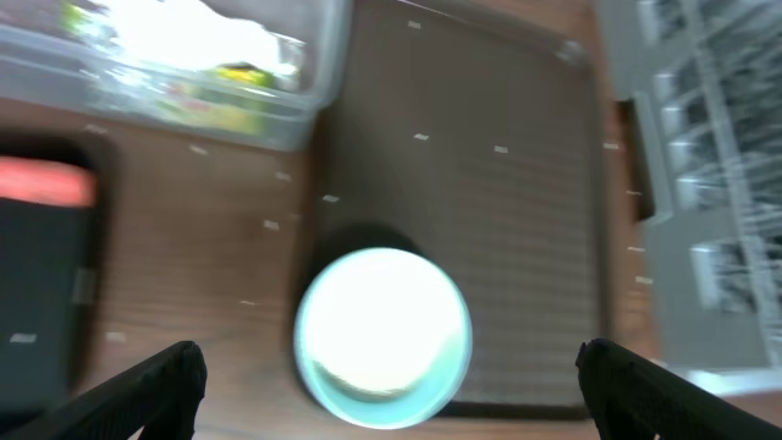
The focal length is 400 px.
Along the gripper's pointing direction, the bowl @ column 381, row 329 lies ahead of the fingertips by 168 mm.
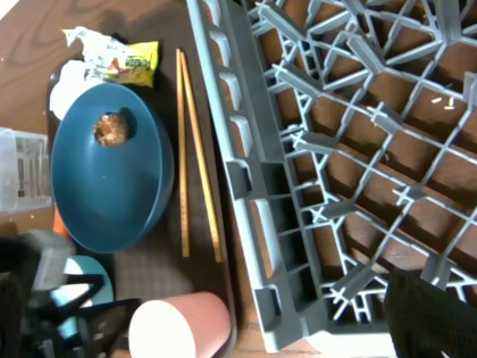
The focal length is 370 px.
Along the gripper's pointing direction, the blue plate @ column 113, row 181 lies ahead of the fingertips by 366 mm.
